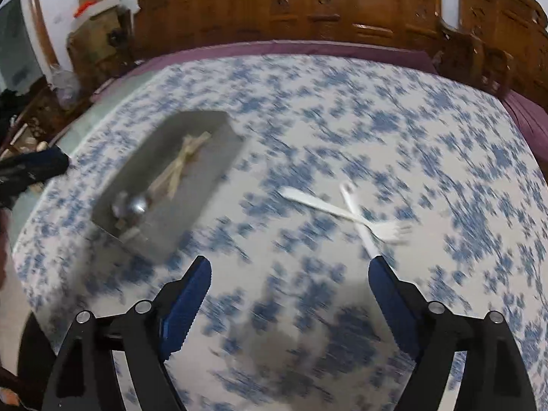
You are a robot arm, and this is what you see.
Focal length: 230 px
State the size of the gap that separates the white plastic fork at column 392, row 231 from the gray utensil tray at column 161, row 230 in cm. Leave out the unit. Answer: 7.7
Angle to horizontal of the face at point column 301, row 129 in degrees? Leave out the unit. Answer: 0
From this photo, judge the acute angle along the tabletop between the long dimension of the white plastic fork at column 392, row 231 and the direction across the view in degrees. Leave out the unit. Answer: 27
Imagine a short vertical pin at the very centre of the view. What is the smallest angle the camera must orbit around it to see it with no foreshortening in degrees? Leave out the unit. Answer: 54
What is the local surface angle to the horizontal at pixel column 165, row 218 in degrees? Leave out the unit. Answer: 90
